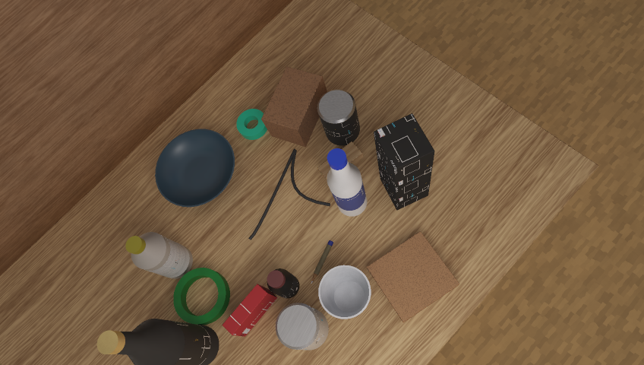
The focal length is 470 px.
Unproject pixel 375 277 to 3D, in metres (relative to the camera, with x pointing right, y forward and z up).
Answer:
(0.098, 0.864, -0.175)

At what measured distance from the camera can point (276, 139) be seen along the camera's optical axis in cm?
102.1

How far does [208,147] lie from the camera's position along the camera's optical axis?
1.031 metres

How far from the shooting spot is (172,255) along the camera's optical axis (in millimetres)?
872

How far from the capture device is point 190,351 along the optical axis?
2.543 feet

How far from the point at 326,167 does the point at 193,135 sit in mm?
308

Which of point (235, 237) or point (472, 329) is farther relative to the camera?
point (472, 329)

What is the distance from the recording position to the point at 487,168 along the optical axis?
3.025 feet

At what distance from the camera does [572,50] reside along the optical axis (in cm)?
176.3

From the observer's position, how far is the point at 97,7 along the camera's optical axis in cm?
90.7

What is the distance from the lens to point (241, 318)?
32.59 inches

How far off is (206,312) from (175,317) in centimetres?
6.6

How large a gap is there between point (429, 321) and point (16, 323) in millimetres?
837

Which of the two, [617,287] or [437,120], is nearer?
[437,120]

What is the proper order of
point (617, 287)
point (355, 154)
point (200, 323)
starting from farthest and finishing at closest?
point (617, 287) > point (355, 154) > point (200, 323)

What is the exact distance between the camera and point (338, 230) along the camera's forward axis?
92.9 centimetres

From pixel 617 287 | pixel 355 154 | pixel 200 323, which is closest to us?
pixel 200 323

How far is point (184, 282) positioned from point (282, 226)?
21.8 cm

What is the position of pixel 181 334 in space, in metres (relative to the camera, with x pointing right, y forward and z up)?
(-0.223, 0.750, -0.243)

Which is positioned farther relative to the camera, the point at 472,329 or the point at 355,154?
the point at 472,329

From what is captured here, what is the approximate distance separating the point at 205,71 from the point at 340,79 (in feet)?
1.322

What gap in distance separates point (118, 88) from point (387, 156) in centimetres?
67.8

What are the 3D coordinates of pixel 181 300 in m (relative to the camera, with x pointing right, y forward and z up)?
(-0.272, 0.909, -0.228)
